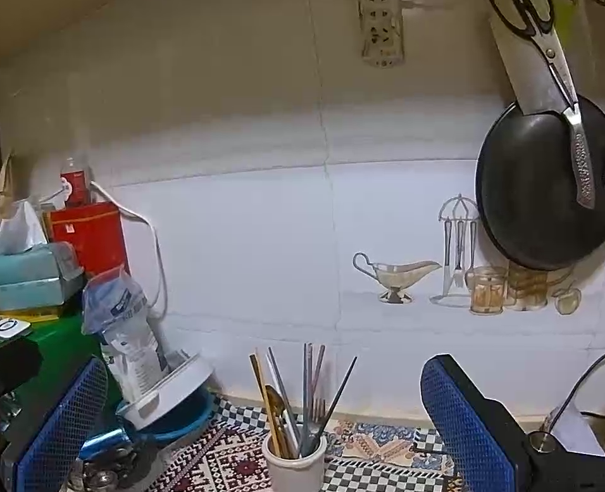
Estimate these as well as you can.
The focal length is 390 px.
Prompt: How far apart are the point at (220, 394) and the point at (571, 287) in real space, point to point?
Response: 670 millimetres

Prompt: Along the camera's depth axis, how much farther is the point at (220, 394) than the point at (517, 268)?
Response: 221 millimetres

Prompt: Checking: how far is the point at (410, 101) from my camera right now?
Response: 504 millimetres

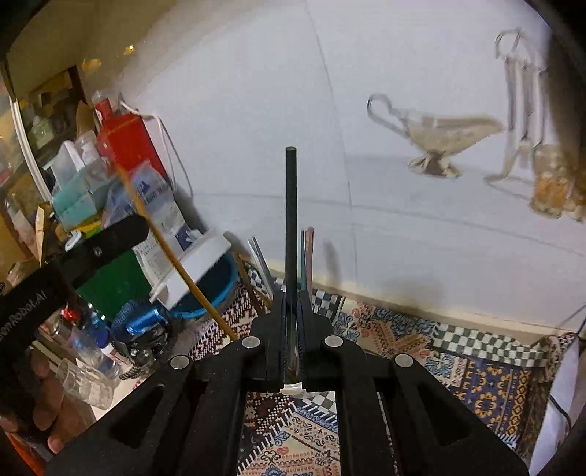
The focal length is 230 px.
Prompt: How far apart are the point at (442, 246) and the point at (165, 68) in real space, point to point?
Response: 482 millimetres

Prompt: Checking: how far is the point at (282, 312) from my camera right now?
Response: 100 millimetres

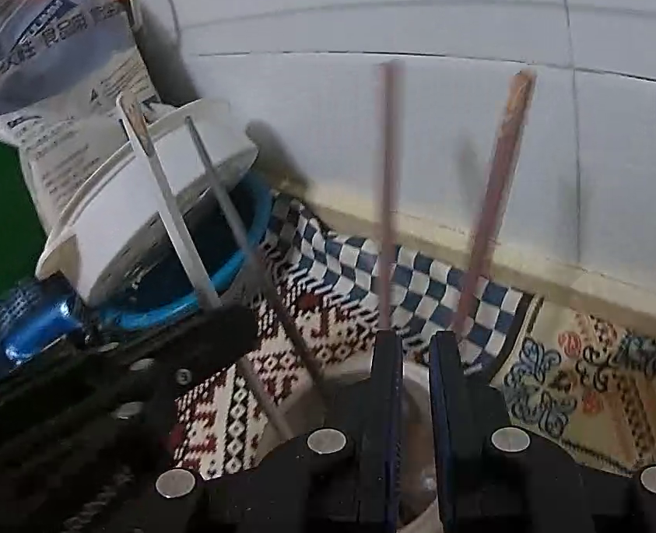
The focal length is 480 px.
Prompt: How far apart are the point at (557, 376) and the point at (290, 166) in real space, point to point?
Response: 279 millimetres

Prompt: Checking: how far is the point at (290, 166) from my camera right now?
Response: 417 millimetres

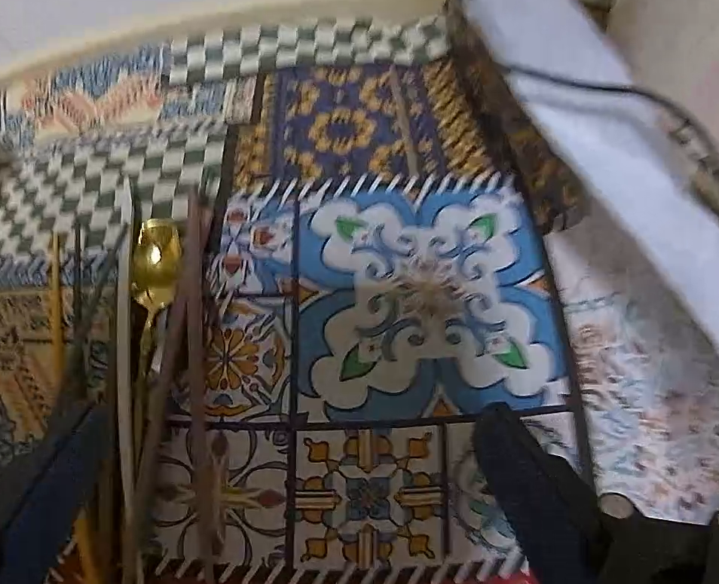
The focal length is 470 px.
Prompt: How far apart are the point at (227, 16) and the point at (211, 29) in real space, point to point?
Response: 18 millimetres

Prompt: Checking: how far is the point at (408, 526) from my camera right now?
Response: 182 millimetres

